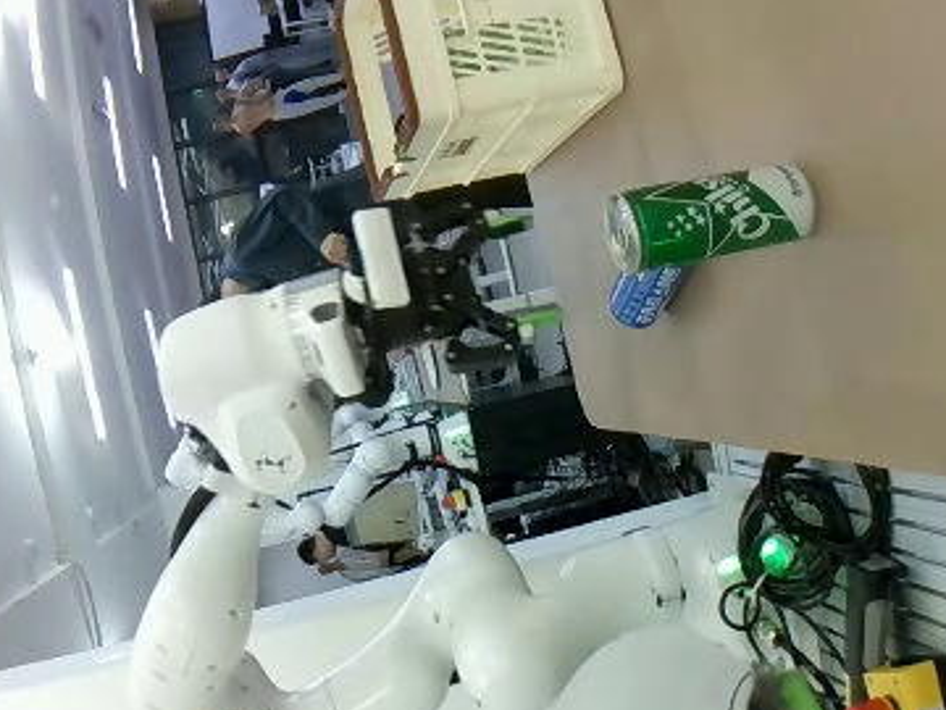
At a constant speed, which of the green can @ (689, 222) or the blue can @ (626, 303) would the camera reach later if heading straight for it?
=> the blue can
Which side of centre, right or left, is the only one the blue can @ (626, 303) is present in?
=> right
If this photo were cut into a left photo and a right photo, which one, right or left, would the green can @ (689, 222) mostly fit into?
=> right
If you read the photo like a line of English text, does the blue can @ (626, 303) come after or before the middle?
=> after
If the blue can @ (626, 303) and the green can @ (689, 222) swapped places, would the blue can @ (626, 303) end up farther from the camera than it is now?
=> no
